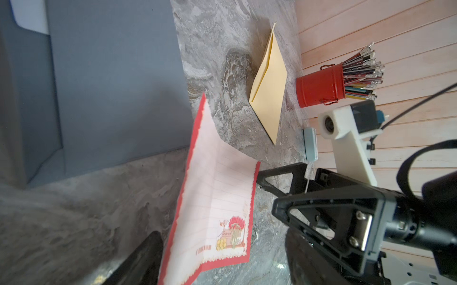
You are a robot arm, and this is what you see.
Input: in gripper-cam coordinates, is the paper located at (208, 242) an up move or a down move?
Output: down
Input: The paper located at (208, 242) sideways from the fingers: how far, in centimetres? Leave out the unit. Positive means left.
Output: 1.5
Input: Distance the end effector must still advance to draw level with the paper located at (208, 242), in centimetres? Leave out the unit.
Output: 3.6
